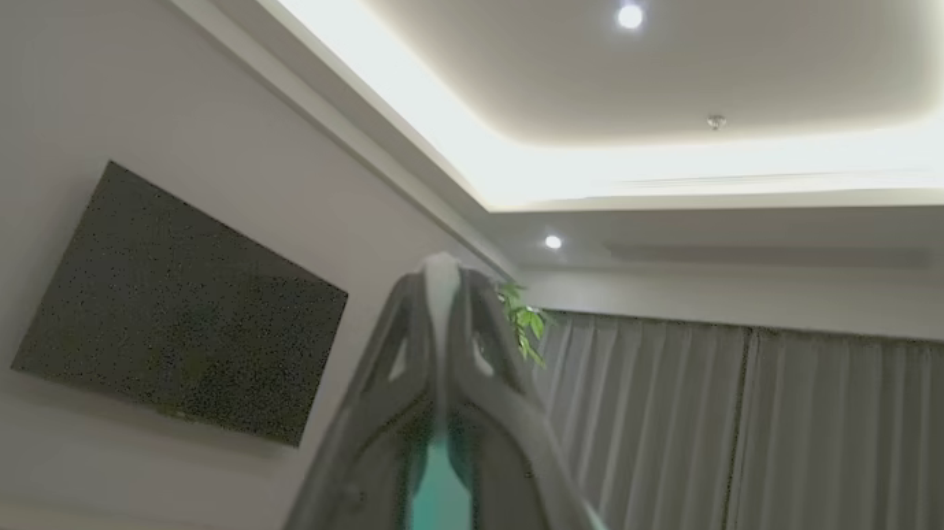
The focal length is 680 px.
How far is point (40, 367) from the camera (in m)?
2.005
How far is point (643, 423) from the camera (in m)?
3.526
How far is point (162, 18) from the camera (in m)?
2.395
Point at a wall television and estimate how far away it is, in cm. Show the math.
Pixel: (174, 306)
Endpoints: (151, 408), (235, 231)
Size in the image = sqrt((235 - 151)^2 + (408 - 231)^2) = 196 px
Actual size: about 67.9 cm
Depth = focal length * actual size / size in the image = 680 * 67.9 / 196 = 235.6 cm
